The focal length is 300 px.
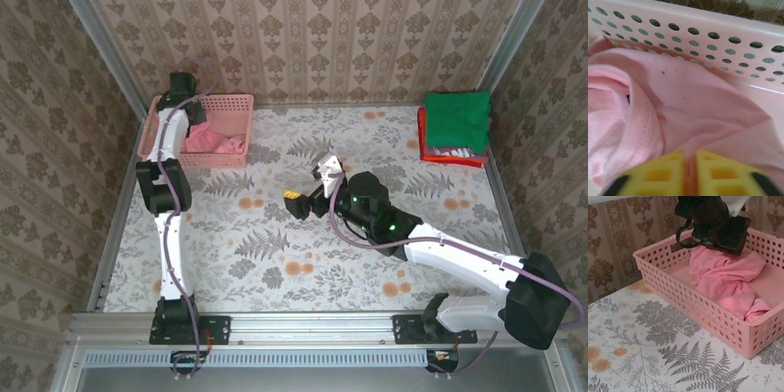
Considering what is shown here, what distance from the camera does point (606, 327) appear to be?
1.882 feet

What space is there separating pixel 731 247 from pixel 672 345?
19.7 cm

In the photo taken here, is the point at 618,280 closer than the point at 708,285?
No

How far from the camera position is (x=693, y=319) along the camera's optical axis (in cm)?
55.3

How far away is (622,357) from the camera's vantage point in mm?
500

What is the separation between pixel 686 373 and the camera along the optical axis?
0.453 m

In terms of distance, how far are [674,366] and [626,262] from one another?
36.4cm

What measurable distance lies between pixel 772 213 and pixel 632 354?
1.436ft

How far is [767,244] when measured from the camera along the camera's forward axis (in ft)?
2.120

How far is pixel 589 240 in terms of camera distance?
67.5cm

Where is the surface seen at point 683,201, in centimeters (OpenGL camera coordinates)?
(-0.3, 13.5, -44.5)

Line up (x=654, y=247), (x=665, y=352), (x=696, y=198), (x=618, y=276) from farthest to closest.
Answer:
1. (x=618, y=276)
2. (x=654, y=247)
3. (x=665, y=352)
4. (x=696, y=198)

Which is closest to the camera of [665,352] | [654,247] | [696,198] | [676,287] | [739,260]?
[696,198]

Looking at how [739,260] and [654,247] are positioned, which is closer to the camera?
[739,260]

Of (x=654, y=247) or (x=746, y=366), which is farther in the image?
(x=654, y=247)

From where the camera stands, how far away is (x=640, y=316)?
23.25 inches

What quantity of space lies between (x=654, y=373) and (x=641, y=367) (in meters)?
0.026

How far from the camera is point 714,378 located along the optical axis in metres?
0.439

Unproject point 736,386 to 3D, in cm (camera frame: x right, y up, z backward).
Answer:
(7.3, -13.3, -42.2)

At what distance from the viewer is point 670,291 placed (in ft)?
1.878

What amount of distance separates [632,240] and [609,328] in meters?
0.260

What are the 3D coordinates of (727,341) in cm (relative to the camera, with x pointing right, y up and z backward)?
(6.8, -7.8, -48.7)

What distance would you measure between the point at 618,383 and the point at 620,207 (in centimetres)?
40.6
